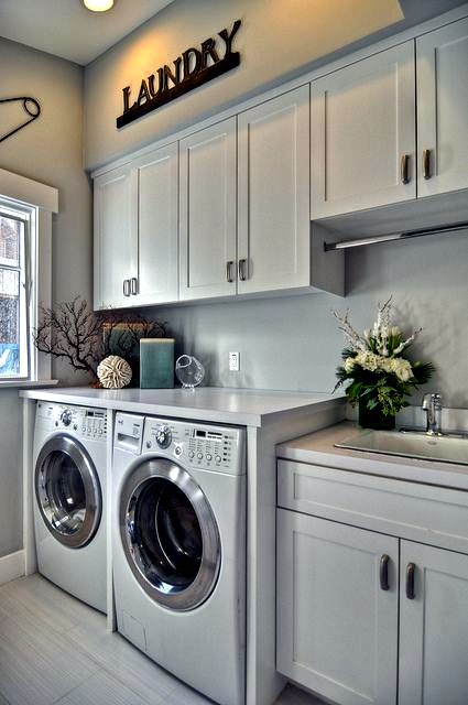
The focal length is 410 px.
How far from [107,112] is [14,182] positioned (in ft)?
2.32

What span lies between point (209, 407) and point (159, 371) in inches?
33.5

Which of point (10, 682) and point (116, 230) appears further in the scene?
point (116, 230)

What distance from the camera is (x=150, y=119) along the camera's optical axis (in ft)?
7.25

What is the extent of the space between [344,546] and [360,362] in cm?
73

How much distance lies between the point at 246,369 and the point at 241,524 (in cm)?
107

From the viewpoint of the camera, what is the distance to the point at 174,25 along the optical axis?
83.9 inches

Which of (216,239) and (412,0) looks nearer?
(412,0)

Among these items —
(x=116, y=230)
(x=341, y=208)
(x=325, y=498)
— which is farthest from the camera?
(x=116, y=230)

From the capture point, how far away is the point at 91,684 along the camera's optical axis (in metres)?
1.52

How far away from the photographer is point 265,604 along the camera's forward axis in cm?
139

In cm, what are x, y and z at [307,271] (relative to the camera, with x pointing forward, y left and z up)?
(172, -31, 34)

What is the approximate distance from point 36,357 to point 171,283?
0.93 meters

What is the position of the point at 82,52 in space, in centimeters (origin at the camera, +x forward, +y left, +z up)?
(248, 93, 183)

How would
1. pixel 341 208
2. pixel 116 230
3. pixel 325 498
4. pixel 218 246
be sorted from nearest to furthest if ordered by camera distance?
pixel 325 498 → pixel 341 208 → pixel 218 246 → pixel 116 230

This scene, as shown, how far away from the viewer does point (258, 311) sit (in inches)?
89.3

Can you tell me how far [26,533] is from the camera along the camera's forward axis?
2295 millimetres

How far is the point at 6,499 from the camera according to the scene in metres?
2.27

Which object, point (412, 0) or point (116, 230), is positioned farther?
point (116, 230)

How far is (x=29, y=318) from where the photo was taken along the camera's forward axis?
239cm

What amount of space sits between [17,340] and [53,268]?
1.60ft

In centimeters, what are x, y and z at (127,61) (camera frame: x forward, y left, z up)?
(237, 62, 169)

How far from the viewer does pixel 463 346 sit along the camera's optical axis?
5.54 feet
